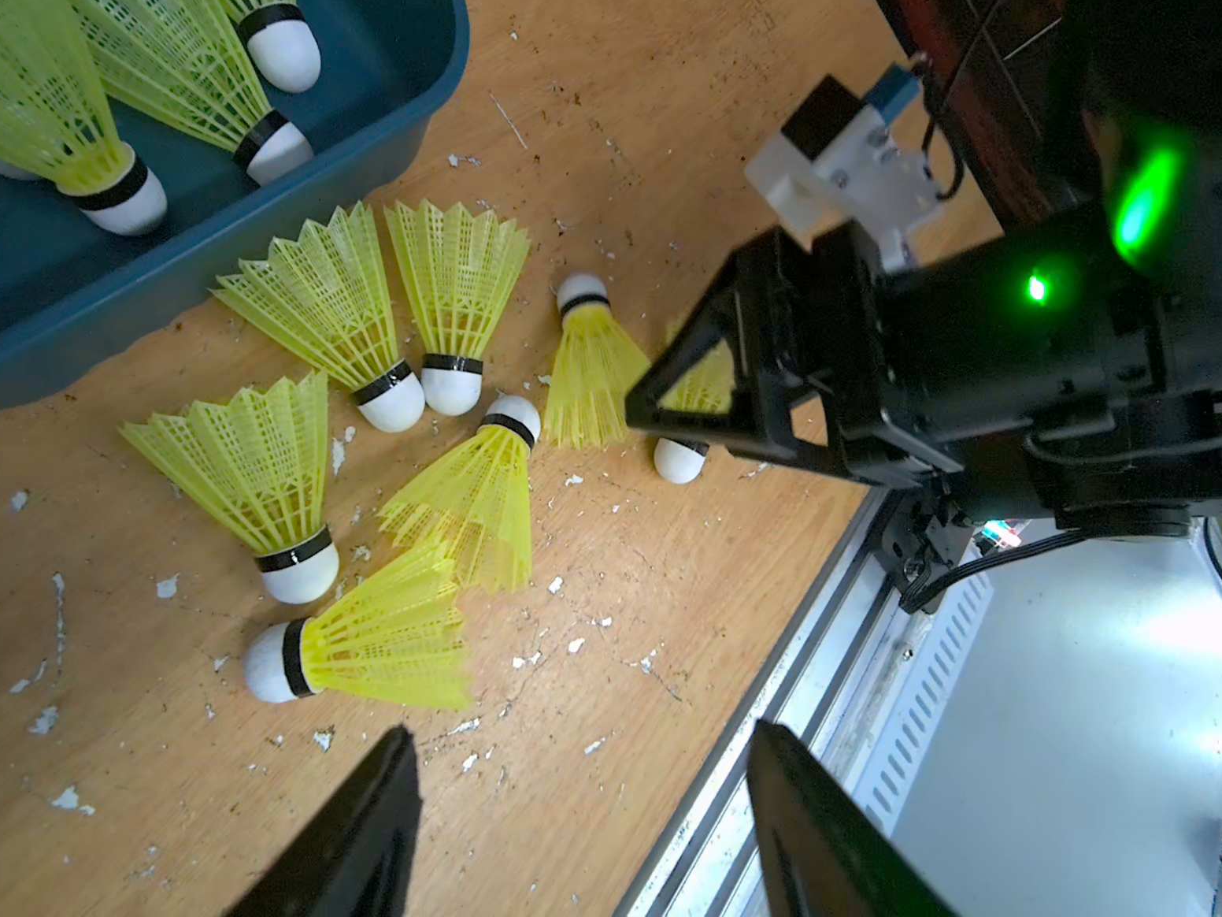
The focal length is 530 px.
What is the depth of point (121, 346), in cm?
19.1
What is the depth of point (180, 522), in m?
0.200
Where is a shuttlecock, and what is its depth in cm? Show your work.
Location: (239, 452)
Endpoints: (222, 404), (275, 597)
Apparent size = √((275 − 222)² + (597 − 404)²) = 200 px
Physical size ≈ 6.9 cm
Distance = focal length × physical size / apparent size = 530 × 6.9 / 200 = 18.3 cm
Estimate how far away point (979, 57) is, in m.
0.479
